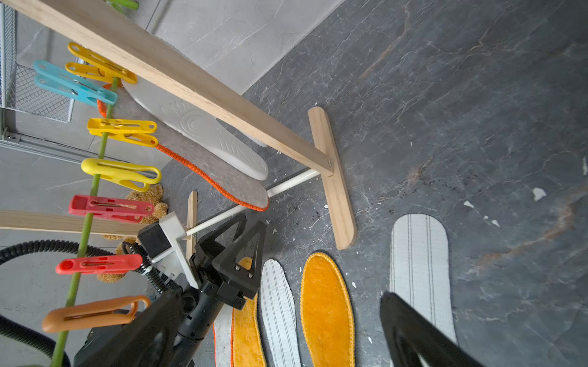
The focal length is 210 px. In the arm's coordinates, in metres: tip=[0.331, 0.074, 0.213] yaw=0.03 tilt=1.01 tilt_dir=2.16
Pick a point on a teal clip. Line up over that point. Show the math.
Teal clip: at (54, 79)
Spot straight below the gripper: (393, 278)
Offset right in the image ≈ -0.179 m
Offset up in the image ≈ 0.154 m
Image right, in the arm's axes = (cos(yaw), sin(yaw)) = (cos(0.03), sin(0.03)) = (1.000, 0.030)
Image up, in the arm's axes = (-sin(yaw), cos(yaw)) = (-0.030, 1.000)
Move = offset right × image right + offset up × image up = -0.179 × (1.000, 0.030) + 0.154 × (-0.030, 1.000) = (-0.184, 0.149) m
Target = tip + move = (0.331, 0.074) + (-0.184, 0.149) = (0.147, 0.223) m
Distance to move = √((-0.184)² + 0.149²) = 0.237 m
Lined up to begin with (within 0.02 m)? 0.237 ≥ 0.02, so no
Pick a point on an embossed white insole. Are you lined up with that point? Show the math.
Embossed white insole: at (184, 117)
Spot straight below the gripper: (393, 278)
Offset right in the image ≈ -0.180 m
Offset up in the image ≈ 0.180 m
Image right, in the arm's axes = (cos(yaw), sin(yaw)) = (cos(0.03), sin(0.03)) = (1.000, 0.030)
Image up, in the arm's axes = (-sin(yaw), cos(yaw)) = (-0.030, 1.000)
Move = offset right × image right + offset up × image up = -0.180 × (1.000, 0.030) + 0.180 × (-0.030, 1.000) = (-0.185, 0.175) m
Target = tip + move = (0.331, 0.074) + (-0.185, 0.175) = (0.146, 0.249) m
Distance to move = √((-0.185)² + 0.175²) = 0.255 m
Lined up (within 0.02 m)? 0.255 ≥ 0.02, so no
